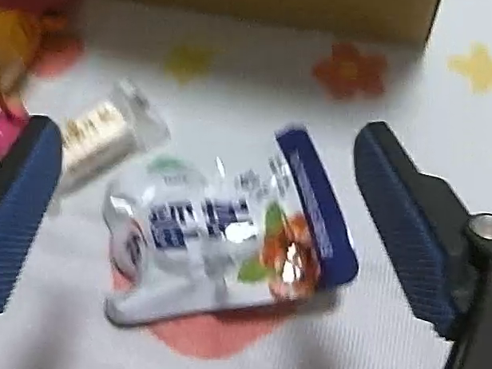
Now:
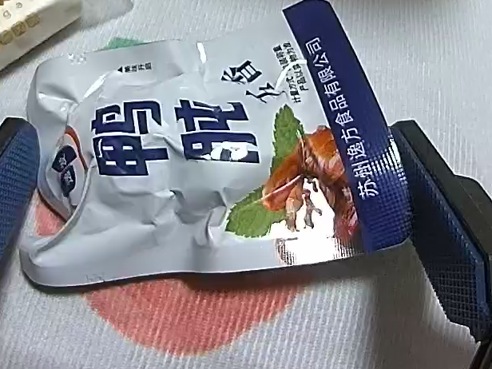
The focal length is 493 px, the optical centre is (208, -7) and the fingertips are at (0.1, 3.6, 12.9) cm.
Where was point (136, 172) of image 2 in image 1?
[179, 246]
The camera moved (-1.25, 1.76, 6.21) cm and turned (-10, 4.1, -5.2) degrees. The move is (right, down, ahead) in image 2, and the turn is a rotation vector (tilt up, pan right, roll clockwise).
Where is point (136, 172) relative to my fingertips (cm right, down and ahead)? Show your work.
Same point in image 1: (179, 246)
Lens distortion: too large to triangulate
Depth: about 9.6 cm
Right of the camera: about -1.5 cm
Down from the camera: about 3.7 cm
Offset = (right, down, depth) - fingertips = (-1.5, 3.7, 9.6) - (0.1, 3.6, 12.9) = (-1.6, 0.1, -3.3) cm
Between the fingers? maybe
